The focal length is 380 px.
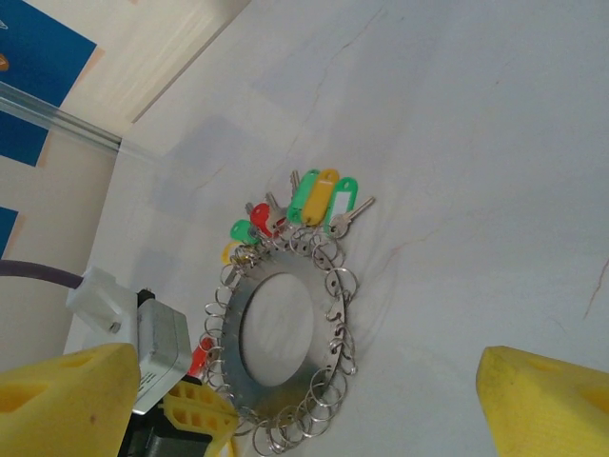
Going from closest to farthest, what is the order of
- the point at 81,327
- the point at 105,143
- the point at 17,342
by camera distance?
the point at 81,327 → the point at 17,342 → the point at 105,143

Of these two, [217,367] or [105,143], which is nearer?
[217,367]

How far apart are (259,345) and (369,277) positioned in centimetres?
11.4

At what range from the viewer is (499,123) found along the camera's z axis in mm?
212

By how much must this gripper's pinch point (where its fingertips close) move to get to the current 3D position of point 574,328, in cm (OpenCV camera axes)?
(11.5, 0.9, 6.4)

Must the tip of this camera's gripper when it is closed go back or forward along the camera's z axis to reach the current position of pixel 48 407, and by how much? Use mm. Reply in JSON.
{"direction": "back", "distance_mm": 30}

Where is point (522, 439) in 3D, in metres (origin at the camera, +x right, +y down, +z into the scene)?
(0.045, 0.043, 0.076)

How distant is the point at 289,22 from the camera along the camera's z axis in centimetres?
44.0

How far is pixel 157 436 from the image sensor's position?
0.205m

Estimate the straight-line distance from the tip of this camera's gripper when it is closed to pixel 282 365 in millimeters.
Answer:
193

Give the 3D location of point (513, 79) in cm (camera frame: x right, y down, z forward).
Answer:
(12.2, -8.6, 21.4)

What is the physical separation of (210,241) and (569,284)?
0.330m

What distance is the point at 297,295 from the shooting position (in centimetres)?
28.6

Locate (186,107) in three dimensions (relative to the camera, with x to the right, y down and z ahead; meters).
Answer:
(-0.192, -0.200, 0.614)

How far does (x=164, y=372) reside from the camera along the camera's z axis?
179mm

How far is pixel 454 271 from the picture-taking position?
0.669ft

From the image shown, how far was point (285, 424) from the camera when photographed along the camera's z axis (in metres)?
0.252

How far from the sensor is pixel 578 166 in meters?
0.176

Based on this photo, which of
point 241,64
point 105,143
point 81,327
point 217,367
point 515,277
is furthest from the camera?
point 105,143

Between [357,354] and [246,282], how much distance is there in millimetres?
136

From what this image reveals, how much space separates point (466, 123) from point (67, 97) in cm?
87.6

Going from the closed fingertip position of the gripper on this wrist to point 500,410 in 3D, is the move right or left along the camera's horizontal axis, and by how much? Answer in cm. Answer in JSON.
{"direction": "right", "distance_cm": 4.4}

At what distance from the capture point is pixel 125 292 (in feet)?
0.656

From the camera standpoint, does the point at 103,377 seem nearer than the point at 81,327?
Yes

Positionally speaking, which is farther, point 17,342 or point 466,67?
point 17,342

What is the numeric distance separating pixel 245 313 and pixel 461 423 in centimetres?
19.4

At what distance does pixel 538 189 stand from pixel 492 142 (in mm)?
40
